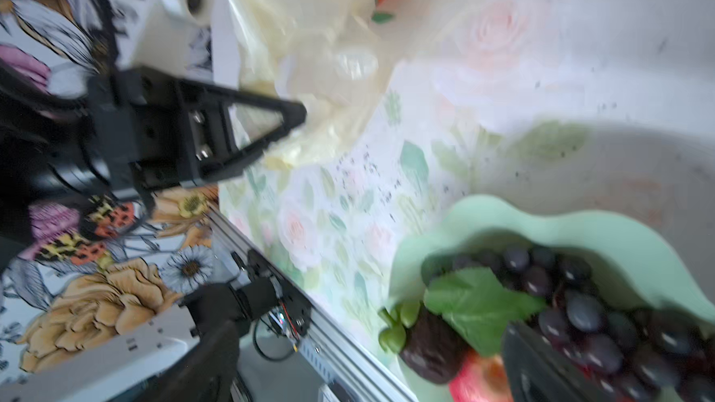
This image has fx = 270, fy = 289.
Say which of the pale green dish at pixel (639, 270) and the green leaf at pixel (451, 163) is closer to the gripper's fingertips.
pale green dish
